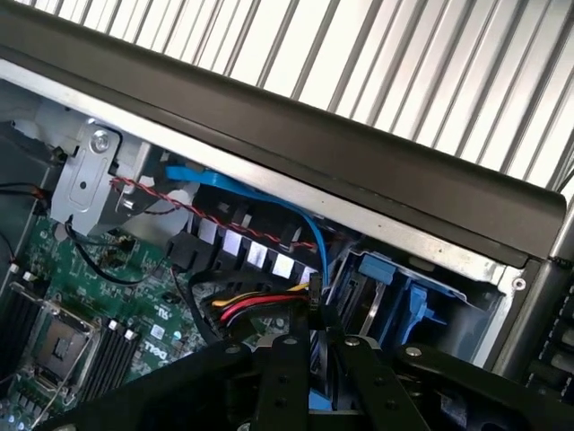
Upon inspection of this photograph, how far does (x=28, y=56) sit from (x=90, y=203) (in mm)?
109

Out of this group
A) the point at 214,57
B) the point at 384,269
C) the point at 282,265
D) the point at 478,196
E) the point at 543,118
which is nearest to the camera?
the point at 478,196

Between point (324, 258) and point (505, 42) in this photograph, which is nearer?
point (324, 258)

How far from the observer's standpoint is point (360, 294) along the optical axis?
178mm

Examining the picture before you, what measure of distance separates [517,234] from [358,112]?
0.23 metres

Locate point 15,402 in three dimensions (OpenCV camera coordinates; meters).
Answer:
(-0.299, 0.202, 0.386)

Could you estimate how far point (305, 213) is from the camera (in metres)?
0.21

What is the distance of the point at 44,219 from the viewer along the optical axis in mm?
390

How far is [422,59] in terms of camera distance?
0.33 meters

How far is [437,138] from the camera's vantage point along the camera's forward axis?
0.33 meters

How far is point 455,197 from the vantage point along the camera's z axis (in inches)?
5.96

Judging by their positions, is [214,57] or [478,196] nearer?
[478,196]

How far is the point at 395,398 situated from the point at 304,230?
0.16 meters

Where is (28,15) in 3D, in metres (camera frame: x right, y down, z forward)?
(-0.158, -0.124, 0.214)

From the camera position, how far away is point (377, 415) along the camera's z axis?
0.232 feet

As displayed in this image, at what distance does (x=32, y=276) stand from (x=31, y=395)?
5.20 inches

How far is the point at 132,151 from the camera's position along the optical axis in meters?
0.27

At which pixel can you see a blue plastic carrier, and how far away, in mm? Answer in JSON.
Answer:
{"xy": [407, 301], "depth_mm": 199}
